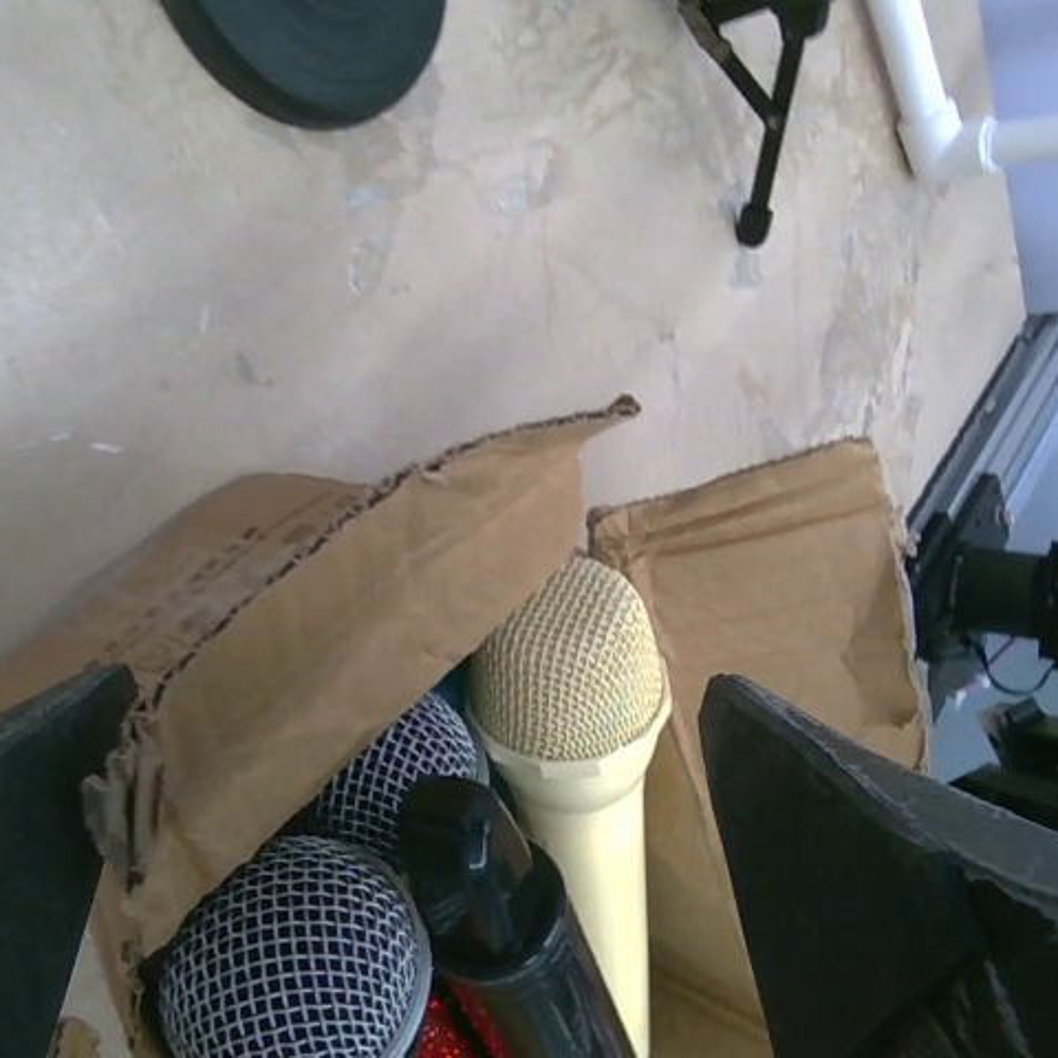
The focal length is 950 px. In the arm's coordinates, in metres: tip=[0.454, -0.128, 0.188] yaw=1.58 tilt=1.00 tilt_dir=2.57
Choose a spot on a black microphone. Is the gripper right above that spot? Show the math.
Black microphone: pixel (512, 957)
Going straight down, the gripper lands at: (368, 676)
Offset right in the picture: about 0.039 m
Offset up in the picture: about -0.064 m
Picture right, in the arm's axes = (cos(yaw), sin(yaw)) = (cos(1.58), sin(1.58)) = (-0.009, 1.000)
Picture up, in the arm's axes = (-sin(yaw), cos(yaw)) = (-1.000, -0.009)
Move = offset right * picture right + offset up * picture up = 0.039 * (-0.009, 1.000) + (-0.064) * (-1.000, -0.009) = (0.064, 0.040) m
Goal = tip + move = (0.454, -0.128) + (0.064, 0.040) = (0.518, -0.088) m
Distance to move = sqrt(0.064^2 + 0.040^2) = 0.075 m
Lined up (within 0.02 m)? 0.075 >= 0.02, so no
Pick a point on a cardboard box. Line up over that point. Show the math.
Cardboard box: pixel (298, 605)
Going straight down, the gripper lands at: (368, 676)
Offset right in the picture: about -0.011 m
Offset up in the picture: about 0.012 m
Picture right, in the arm's axes = (cos(yaw), sin(yaw)) = (cos(1.58), sin(1.58)) = (-0.009, 1.000)
Picture up, in the arm's axes = (-sin(yaw), cos(yaw)) = (-1.000, -0.009)
Move = offset right * picture right + offset up * picture up = -0.011 * (-0.009, 1.000) + 0.012 * (-1.000, -0.009) = (-0.012, -0.011) m
Goal = tip + move = (0.454, -0.128) + (-0.012, -0.011) = (0.442, -0.139) m
Distance to move = sqrt((-0.012)^2 + (-0.011)^2) = 0.016 m
Lined up before the move (within 0.02 m)? 0.016 < 0.02, so yes
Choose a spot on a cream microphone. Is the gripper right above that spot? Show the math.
Cream microphone: pixel (571, 704)
Going straight down, the gripper lands at: (368, 676)
Offset right in the picture: about 0.062 m
Offset up in the picture: about -0.017 m
Picture right, in the arm's axes = (cos(yaw), sin(yaw)) = (cos(1.58), sin(1.58)) = (-0.009, 1.000)
Picture up, in the arm's axes = (-sin(yaw), cos(yaw)) = (-1.000, -0.009)
Move = offset right * picture right + offset up * picture up = 0.062 * (-0.009, 1.000) + (-0.017) * (-1.000, -0.009) = (0.016, 0.062) m
Goal = tip + move = (0.454, -0.128) + (0.016, 0.062) = (0.470, -0.066) m
Distance to move = sqrt(0.016^2 + 0.062^2) = 0.064 m
Lined up (within 0.02 m)? 0.064 >= 0.02, so no
